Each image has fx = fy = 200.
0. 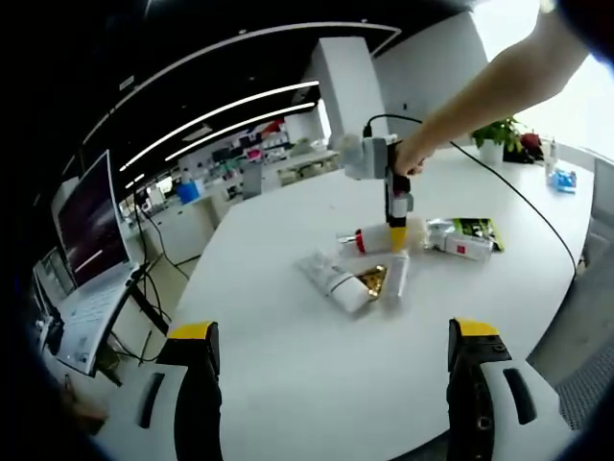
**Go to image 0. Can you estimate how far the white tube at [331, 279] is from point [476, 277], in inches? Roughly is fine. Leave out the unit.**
9

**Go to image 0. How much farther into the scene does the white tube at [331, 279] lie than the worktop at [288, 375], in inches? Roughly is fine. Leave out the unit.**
4

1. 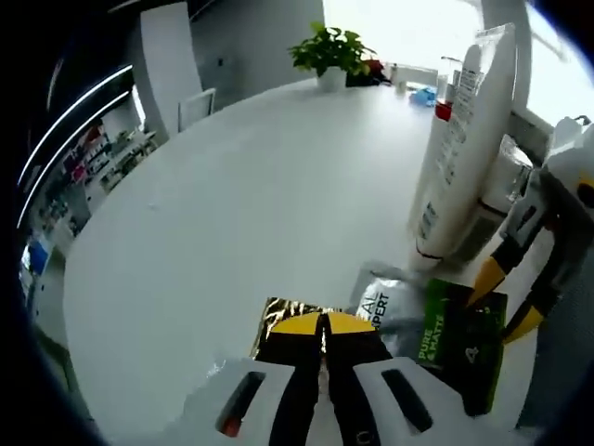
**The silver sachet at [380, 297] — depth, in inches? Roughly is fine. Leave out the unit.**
6

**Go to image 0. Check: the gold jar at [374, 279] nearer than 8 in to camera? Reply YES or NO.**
NO

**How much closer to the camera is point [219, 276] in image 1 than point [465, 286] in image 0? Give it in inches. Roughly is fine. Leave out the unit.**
2

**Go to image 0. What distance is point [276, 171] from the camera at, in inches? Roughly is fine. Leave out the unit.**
88

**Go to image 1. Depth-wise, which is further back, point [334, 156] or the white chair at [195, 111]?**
white chair at [195, 111]

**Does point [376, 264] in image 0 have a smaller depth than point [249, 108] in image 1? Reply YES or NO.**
YES

